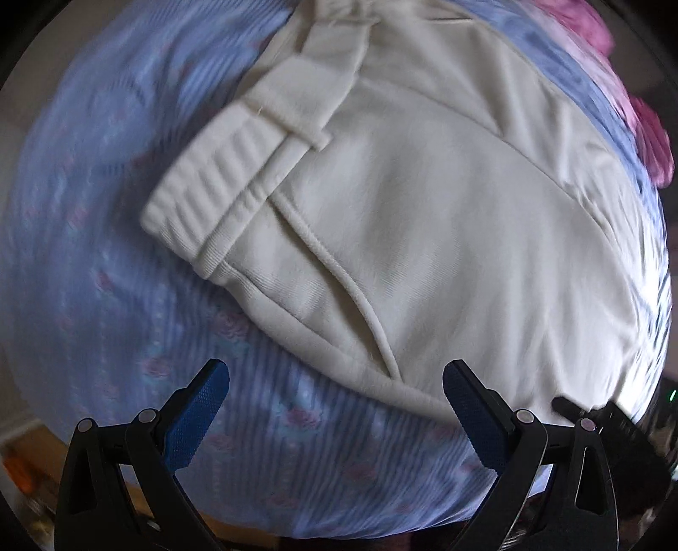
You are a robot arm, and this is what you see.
Of the surface at <274, 99> and the surface at <220, 464>, the one in front from the camera's view is the surface at <274, 99>.
The depth at the surface at <200, 118> is 5.1 inches.
The range from the camera to the surface at <376, 378> is 5.5 inches.
Relative to the camera, the surface at <467, 260> sits at a depth of 5.6 inches.
The surface at <128, 326> appears at a camera distance of 5.3 inches.
The surface at <371, 451> sits 5.9 inches from the camera.
